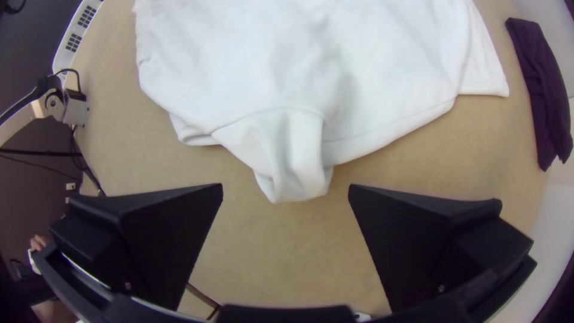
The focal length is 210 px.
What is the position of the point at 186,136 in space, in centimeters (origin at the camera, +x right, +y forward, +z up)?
(-11.1, 20.7, 0.1)

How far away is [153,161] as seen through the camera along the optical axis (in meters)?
0.235

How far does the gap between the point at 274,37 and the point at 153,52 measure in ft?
0.597

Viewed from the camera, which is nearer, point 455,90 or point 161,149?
point 455,90

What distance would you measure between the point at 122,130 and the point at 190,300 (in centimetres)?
29.3

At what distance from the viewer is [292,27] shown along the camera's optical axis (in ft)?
0.691

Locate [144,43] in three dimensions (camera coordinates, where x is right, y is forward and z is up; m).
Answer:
(-0.230, 0.245, 0.151)

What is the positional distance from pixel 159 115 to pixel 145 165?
7.6 cm

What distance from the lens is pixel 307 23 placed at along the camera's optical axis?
208 millimetres

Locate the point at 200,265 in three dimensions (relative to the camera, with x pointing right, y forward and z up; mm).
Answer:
(-117, 217, -171)

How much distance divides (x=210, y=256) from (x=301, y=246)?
0.389 ft

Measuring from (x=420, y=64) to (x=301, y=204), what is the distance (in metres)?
0.202

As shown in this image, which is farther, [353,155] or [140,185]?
[140,185]

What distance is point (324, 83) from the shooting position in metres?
0.188

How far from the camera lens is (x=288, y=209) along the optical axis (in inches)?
8.01

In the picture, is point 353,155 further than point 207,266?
No

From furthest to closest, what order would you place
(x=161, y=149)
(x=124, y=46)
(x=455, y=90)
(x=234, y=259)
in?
(x=124, y=46) → (x=161, y=149) → (x=234, y=259) → (x=455, y=90)

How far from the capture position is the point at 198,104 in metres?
0.200

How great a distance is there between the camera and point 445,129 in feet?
0.590

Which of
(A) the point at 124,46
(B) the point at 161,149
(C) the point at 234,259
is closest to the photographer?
(C) the point at 234,259

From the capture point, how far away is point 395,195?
2.74 inches

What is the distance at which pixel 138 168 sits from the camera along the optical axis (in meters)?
0.240

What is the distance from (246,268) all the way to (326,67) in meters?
0.244
